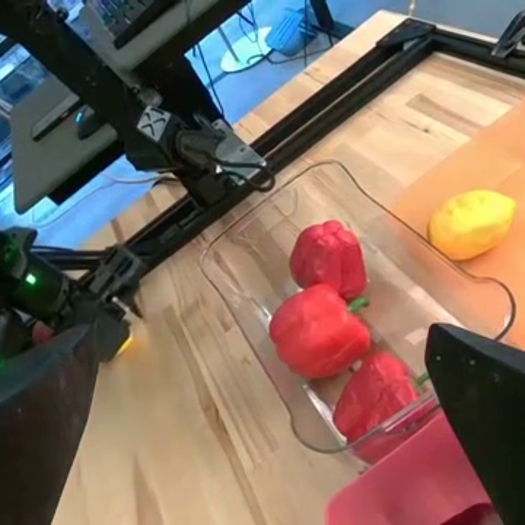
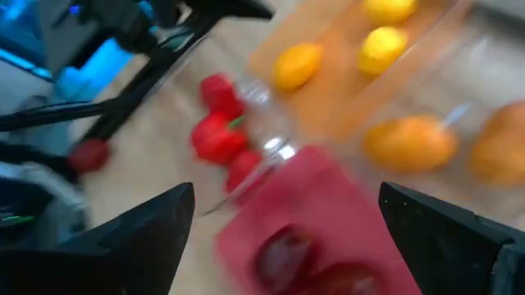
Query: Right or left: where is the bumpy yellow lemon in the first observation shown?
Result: Right.
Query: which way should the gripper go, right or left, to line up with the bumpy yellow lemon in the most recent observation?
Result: Right.
